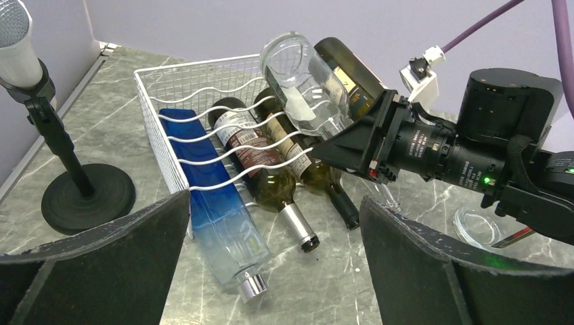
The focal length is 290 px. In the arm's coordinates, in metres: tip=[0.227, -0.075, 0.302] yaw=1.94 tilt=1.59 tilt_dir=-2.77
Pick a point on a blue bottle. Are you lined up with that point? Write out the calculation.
Blue bottle: pixel (217, 196)
Going straight down, the gripper lands at: (222, 322)
Gap right in the picture ≈ -0.034 m
Gap up in the picture ≈ 0.136 m
Picture right, in the arm's axes = (cos(yaw), sin(yaw)) = (cos(1.94), sin(1.94)) = (-0.361, 0.933)
Picture up, in the arm's axes = (-sin(yaw), cos(yaw)) = (-0.933, -0.361)
Move = gap right × picture right + gap up × picture up = -0.034 × (-0.361, 0.933) + 0.136 × (-0.933, -0.361) = (-0.115, -0.081) m
Target = tip + move = (0.227, -0.075) + (-0.115, -0.081) = (0.112, -0.156) m
Distance to move = √((-0.115)² + (-0.081)²) = 0.141 m
Lined up (within 0.02 m)? 0.141 ≥ 0.02, so no
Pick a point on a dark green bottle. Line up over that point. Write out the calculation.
Dark green bottle: pixel (352, 68)
Going straight down, the gripper lands at: (222, 322)
Gap right in the picture ≈ 0.141 m
Gap up in the picture ≈ 0.341 m
Picture right, in the arm's axes = (cos(yaw), sin(yaw)) = (cos(1.94), sin(1.94)) = (-0.361, 0.933)
Picture up, in the arm's axes = (-sin(yaw), cos(yaw)) = (-0.933, -0.361)
Move = gap right × picture right + gap up × picture up = 0.141 × (-0.361, 0.933) + 0.341 × (-0.933, -0.361) = (-0.369, 0.008) m
Target = tip + move = (0.227, -0.075) + (-0.369, 0.008) = (-0.142, -0.067) m
Distance to move = √((-0.369)² + 0.008²) = 0.369 m
Lined up before the move (within 0.02 m)? 0.369 ≥ 0.02, so no
